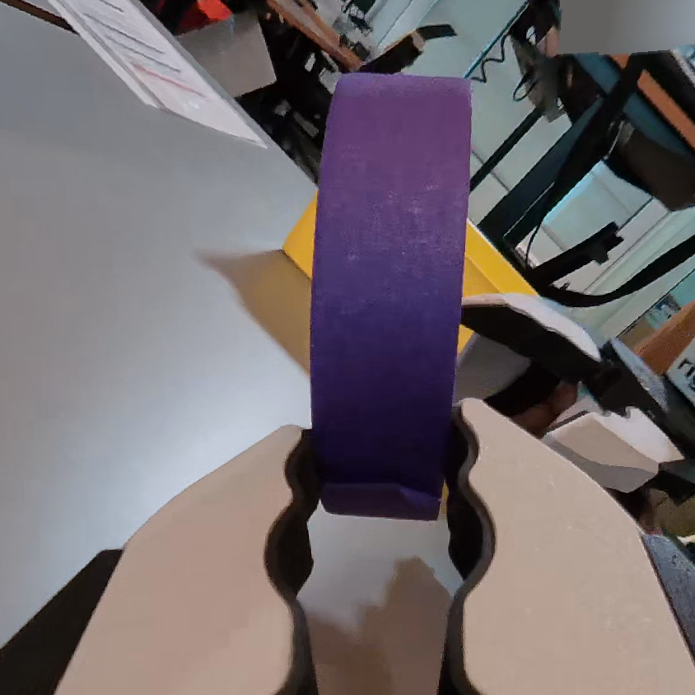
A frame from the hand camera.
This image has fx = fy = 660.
How big is the depth gap between pixel (226,106) and pixel (16,357) (centimetres)? Leave out the unit.
Answer:
54.0
Can you measure pixel (226,106) to pixel (16,357) (centimetres)? Leave out the unit.
Answer:
59.4
Identify whichever of pixel (402,142) and pixel (74,454) lies farther from the camera.
Answer:
pixel (74,454)
distance pixel (74,454) and pixel (402,142)
(Unit: centimetres) Leave out the unit.
Answer:
16.3
